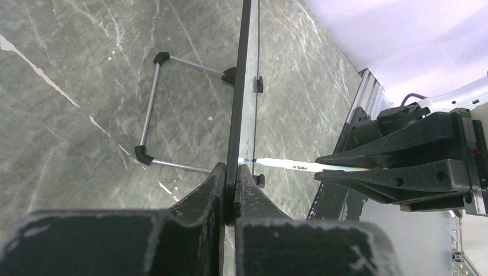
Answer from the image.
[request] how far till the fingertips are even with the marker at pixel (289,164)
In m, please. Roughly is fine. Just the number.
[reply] 0.06
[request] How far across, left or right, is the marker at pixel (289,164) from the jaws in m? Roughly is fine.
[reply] right 0.05
